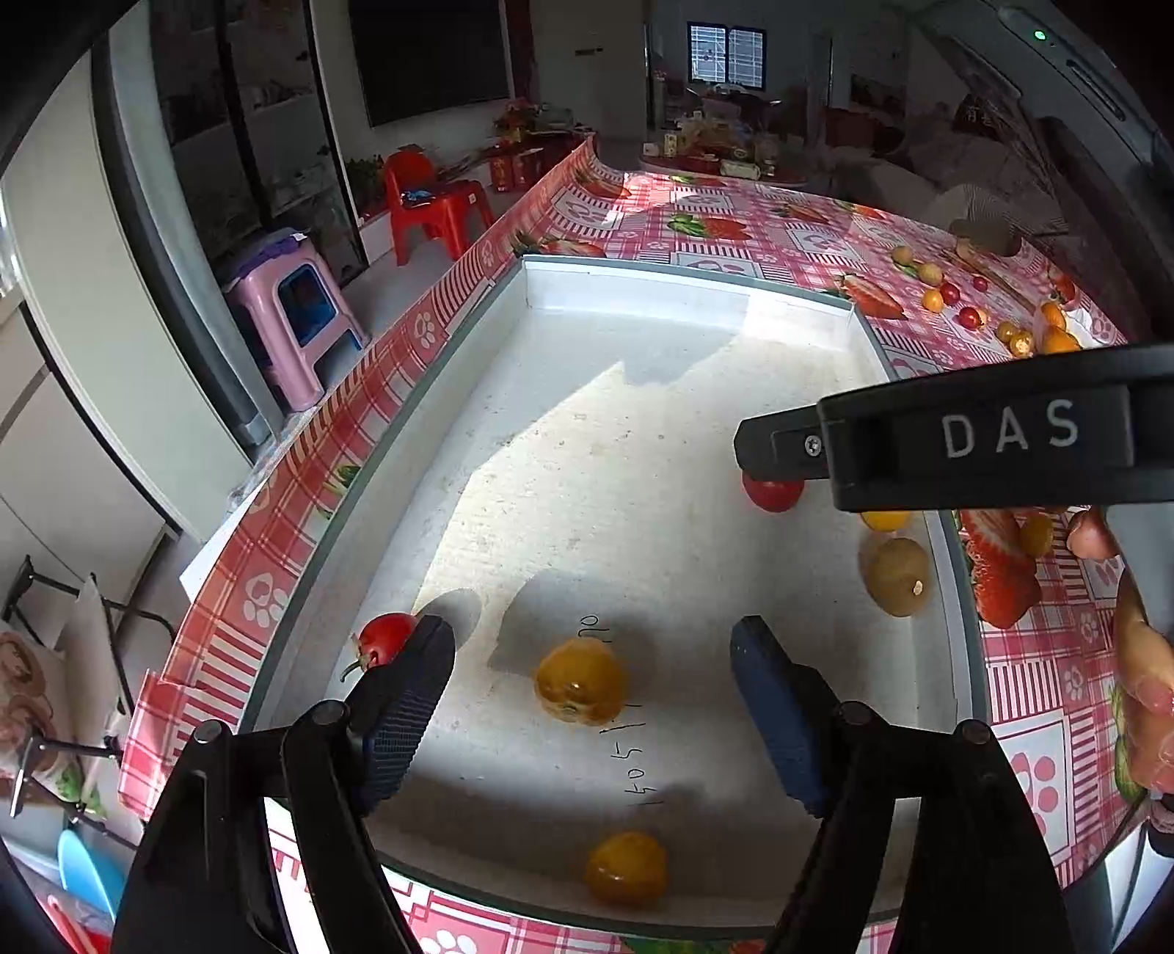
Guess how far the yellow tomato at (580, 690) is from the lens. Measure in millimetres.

Along the camera's viewing axis, the yellow tomato at (580, 690) is 109 mm out.

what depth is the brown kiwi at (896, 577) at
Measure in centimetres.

The distance from the camera to the brown kiwi at (896, 577) is 12.8 cm.

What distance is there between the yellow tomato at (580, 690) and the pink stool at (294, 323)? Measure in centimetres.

The pink stool at (294, 323) lies at a distance from the yellow tomato at (580, 690) of about 140.3 cm.

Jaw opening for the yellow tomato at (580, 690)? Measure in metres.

Width-wise, the yellow tomato at (580, 690) comes in at 0.025 m.

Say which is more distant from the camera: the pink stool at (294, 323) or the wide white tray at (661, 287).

In this photo, of the pink stool at (294, 323) and the wide white tray at (661, 287), the more distant one is the pink stool.

